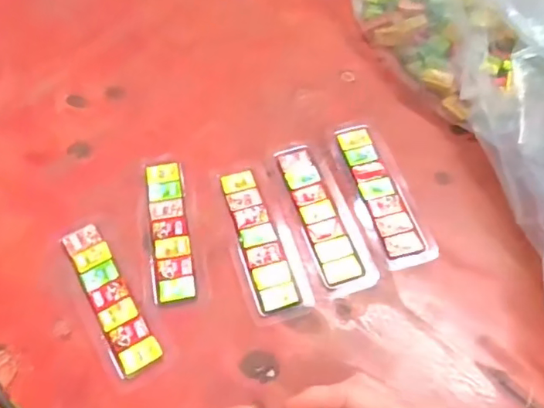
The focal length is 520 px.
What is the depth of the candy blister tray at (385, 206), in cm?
41.8
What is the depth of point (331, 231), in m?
0.404
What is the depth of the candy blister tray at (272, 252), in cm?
39.9
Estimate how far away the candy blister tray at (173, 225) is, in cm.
40.1
